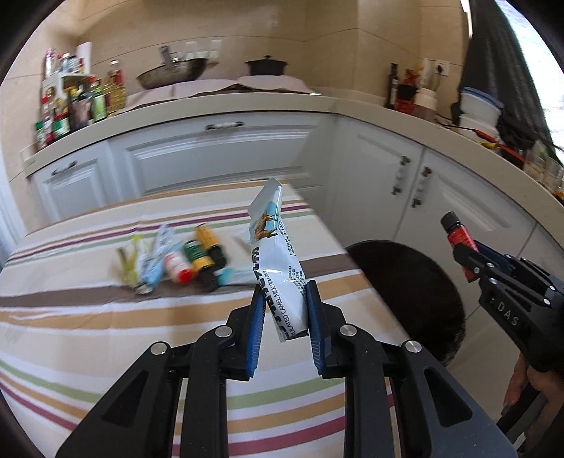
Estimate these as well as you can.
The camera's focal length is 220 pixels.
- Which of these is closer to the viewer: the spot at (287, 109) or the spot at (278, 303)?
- the spot at (278, 303)
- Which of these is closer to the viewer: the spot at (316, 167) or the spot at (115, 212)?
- the spot at (115, 212)
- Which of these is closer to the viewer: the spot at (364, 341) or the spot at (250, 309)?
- the spot at (364, 341)
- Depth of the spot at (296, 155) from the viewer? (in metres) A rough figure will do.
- 0.77 m
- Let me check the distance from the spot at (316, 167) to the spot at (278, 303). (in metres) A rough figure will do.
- 0.81 m
